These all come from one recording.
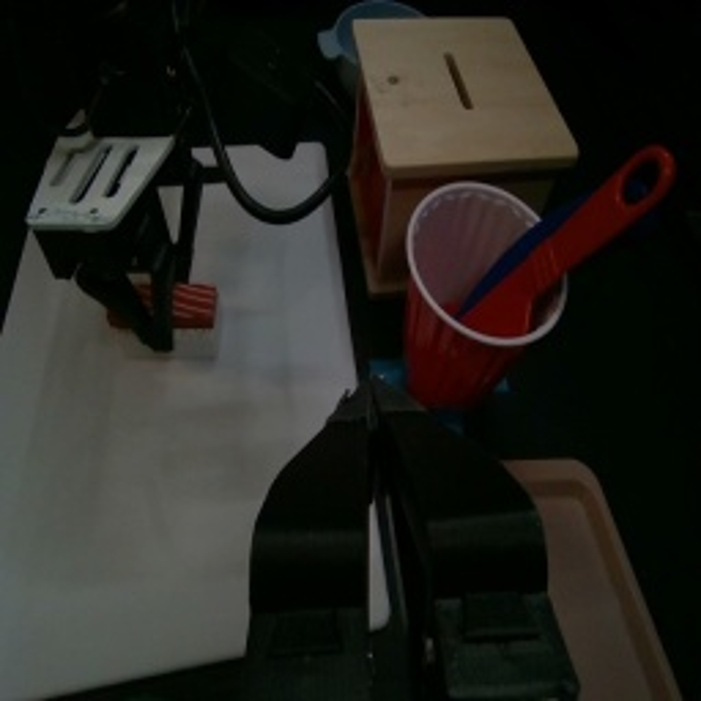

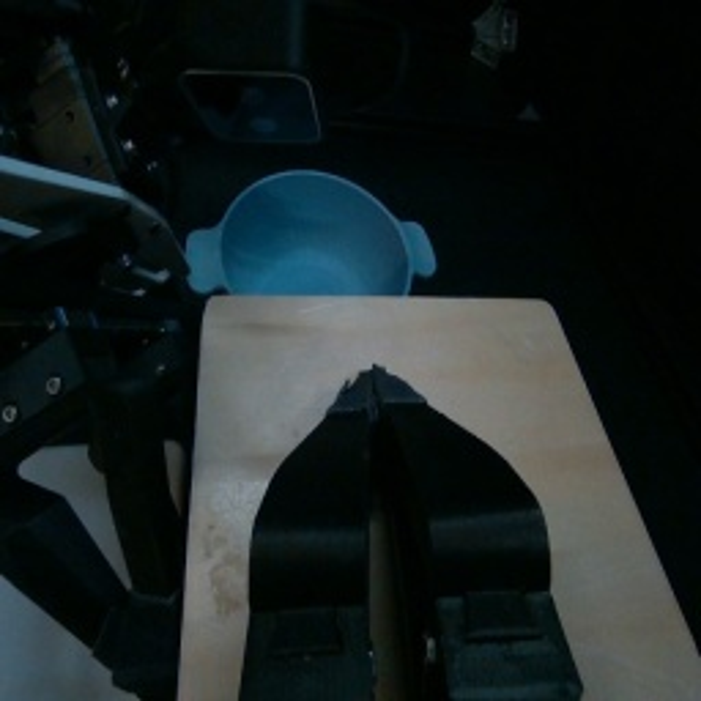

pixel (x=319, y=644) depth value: 2.7 inches.
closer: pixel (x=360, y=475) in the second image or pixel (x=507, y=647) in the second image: Pixel (x=507, y=647) in the second image.
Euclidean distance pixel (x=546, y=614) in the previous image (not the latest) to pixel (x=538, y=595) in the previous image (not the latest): 0.1 inches.
